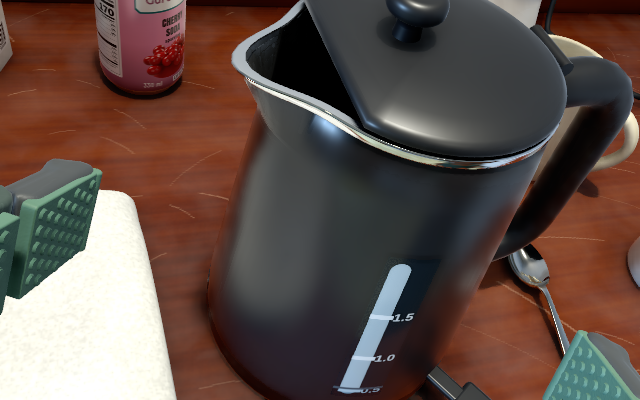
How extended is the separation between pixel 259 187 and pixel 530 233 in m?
0.20

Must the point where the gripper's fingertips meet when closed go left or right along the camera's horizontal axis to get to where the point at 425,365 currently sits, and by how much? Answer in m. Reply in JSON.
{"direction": "right", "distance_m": 0.054}

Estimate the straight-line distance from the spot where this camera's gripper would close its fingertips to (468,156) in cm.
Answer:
7.5

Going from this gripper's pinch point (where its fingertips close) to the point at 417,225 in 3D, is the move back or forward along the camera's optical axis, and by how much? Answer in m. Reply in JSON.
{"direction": "forward", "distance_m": 0.061}

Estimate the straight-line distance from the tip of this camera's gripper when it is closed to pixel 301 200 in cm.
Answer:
7.8

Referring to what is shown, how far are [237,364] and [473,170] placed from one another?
0.19 metres

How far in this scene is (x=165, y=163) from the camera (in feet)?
1.45

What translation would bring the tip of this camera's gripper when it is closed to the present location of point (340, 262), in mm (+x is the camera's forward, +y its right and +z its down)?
(81, 5, 1)

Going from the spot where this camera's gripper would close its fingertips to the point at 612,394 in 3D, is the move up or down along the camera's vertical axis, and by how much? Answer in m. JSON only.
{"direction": "down", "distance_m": 0.022}

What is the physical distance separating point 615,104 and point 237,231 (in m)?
0.20

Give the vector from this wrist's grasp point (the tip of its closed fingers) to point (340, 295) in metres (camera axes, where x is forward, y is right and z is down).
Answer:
(0.094, 0.006, 0.017)

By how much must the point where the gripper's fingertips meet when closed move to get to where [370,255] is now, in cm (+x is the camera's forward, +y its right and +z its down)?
(7.4, 1.7, -0.2)

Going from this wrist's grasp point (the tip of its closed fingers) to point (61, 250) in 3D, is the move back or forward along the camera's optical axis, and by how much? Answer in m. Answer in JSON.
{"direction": "back", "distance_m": 0.019}

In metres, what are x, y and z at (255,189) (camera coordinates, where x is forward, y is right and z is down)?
(0.263, -0.028, -0.005)

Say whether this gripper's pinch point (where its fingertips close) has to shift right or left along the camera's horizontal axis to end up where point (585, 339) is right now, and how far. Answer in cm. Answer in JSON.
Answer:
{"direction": "right", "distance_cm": 6.9}

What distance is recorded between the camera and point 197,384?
1.113 ft

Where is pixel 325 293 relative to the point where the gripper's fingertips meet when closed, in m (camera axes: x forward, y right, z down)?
(0.096, -0.001, 0.016)

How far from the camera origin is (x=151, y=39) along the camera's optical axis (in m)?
0.44

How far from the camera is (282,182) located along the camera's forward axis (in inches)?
9.67

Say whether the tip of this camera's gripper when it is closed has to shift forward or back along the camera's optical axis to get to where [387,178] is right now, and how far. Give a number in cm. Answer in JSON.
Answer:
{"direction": "forward", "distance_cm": 4.8}
